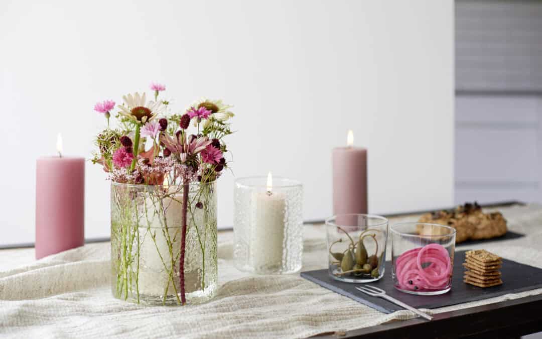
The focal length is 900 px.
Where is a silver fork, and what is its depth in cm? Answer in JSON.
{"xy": [390, 299], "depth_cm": 115.6}
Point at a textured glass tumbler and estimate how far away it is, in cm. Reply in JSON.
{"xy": [268, 225], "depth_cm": 129.1}
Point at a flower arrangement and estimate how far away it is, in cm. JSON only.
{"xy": [162, 187], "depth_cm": 112.7}
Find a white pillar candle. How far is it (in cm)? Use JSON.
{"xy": [267, 228], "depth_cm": 129.1}
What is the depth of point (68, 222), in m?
1.388
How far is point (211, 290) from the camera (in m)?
1.185
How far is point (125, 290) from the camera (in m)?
1.160
